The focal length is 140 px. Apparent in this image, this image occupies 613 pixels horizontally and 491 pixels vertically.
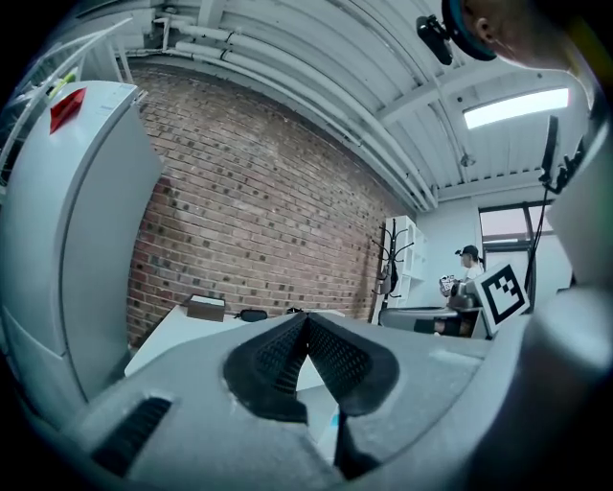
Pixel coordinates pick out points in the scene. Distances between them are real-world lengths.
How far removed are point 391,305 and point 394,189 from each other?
5.714ft

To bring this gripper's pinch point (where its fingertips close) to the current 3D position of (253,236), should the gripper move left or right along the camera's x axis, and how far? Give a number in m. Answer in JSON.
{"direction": "left", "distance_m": 0.355}

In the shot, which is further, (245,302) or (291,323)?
(245,302)

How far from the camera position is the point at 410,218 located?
233.1cm

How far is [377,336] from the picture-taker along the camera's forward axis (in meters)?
0.068

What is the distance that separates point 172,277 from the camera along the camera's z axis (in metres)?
0.647

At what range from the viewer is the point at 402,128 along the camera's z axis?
131.6 centimetres

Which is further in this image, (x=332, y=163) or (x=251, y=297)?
(x=332, y=163)

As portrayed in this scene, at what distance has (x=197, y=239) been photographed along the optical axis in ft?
2.419

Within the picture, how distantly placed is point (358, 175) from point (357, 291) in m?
1.287

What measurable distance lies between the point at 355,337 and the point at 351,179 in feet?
5.352

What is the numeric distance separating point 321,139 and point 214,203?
117.6cm

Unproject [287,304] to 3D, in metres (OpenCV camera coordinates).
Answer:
(-0.137, 0.461, 1.019)

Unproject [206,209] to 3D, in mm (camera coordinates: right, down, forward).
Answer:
(-606, -199, 767)

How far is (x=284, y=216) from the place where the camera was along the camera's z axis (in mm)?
1040

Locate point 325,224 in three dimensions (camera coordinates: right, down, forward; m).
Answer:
(0.162, -0.150, 1.233)

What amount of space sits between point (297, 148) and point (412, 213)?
2.497 meters

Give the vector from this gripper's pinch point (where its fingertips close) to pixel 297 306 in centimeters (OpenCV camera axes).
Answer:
(-7.7, 44.0, 94.8)

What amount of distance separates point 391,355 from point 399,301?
68.95 inches

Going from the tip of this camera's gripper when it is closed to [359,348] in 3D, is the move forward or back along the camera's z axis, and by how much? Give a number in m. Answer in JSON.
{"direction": "back", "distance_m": 0.052}

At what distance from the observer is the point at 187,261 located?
0.699 m

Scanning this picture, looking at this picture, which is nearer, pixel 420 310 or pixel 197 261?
pixel 420 310

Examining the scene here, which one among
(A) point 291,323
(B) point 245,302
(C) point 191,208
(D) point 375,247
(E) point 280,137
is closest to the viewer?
(A) point 291,323

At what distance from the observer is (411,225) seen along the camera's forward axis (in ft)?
5.062

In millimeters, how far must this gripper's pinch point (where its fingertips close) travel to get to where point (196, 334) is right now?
709

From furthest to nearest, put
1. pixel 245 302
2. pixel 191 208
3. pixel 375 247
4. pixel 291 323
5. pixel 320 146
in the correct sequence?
pixel 375 247
pixel 320 146
pixel 245 302
pixel 191 208
pixel 291 323

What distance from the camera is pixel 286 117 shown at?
107.9cm
